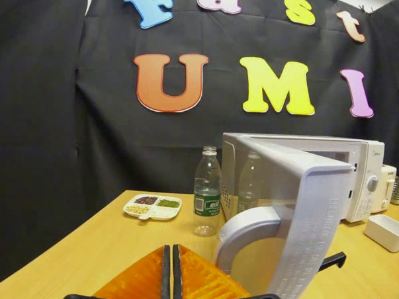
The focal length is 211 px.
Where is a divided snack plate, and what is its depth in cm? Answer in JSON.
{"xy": [150, 202], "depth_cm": 60.4}
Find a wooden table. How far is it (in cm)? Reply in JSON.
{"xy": [87, 251], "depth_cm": 34.4}
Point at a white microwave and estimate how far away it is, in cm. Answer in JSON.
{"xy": [356, 160], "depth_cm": 36.5}
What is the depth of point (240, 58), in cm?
80.7
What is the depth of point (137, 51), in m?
0.809
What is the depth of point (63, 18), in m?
0.623
